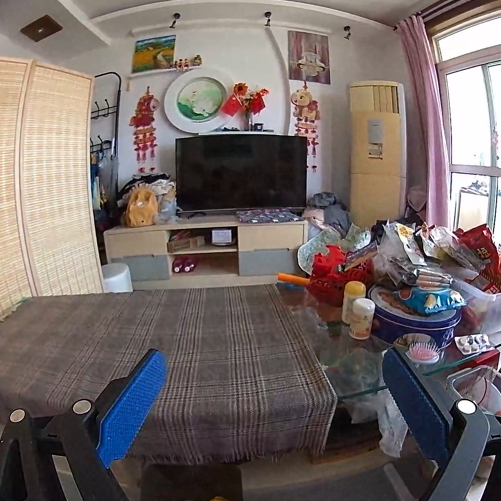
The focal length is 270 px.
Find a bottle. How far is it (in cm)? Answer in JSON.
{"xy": [363, 308], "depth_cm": 55.3}
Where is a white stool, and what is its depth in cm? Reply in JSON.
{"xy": [117, 272], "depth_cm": 148.8}
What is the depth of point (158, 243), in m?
1.73
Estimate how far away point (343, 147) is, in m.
2.19
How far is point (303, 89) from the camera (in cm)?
195.7
